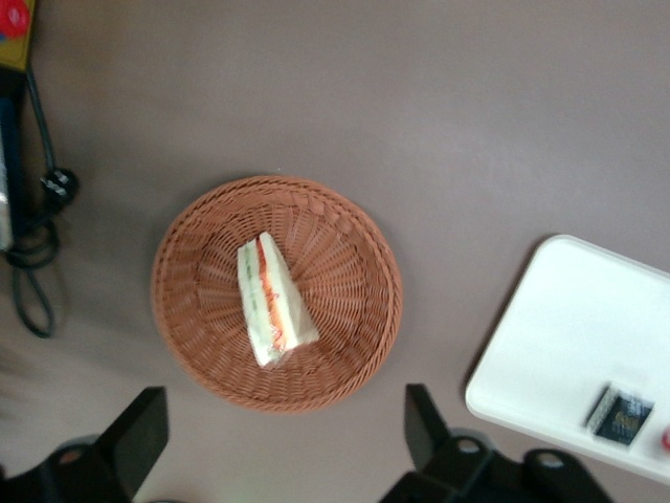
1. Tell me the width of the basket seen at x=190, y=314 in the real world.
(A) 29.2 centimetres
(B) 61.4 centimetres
(A)
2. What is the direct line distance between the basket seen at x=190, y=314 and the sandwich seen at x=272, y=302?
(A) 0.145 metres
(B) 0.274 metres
(A)
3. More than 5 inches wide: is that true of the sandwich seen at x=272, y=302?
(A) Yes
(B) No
(B)
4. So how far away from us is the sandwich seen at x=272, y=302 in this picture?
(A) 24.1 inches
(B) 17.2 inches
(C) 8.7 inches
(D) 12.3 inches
(B)
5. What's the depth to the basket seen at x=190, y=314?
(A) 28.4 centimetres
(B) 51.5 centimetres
(B)
